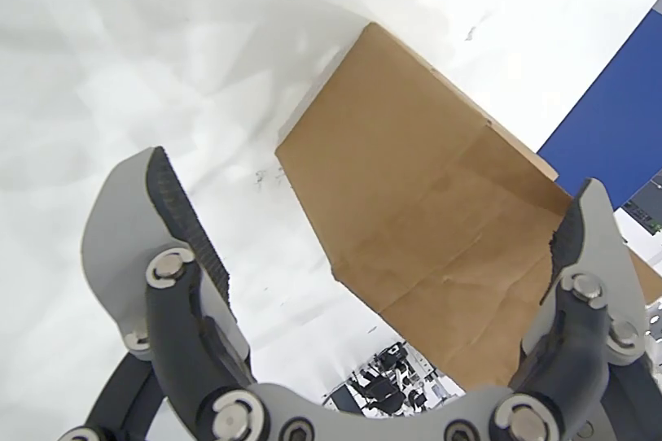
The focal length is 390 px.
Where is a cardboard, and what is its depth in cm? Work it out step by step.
Position in the image: (428, 209)
Opposite edges: (358, 296), (501, 127)
Size in the image = √((501 - 358)² + (296 - 127)²) = 221 px
Real size ≈ 8.3 cm
Depth = focal length × real size / size in the image = 390 × 8.3 / 221 = 14.6 cm
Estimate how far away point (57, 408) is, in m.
0.24
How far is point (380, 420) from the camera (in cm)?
6.1
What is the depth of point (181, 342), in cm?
6.8
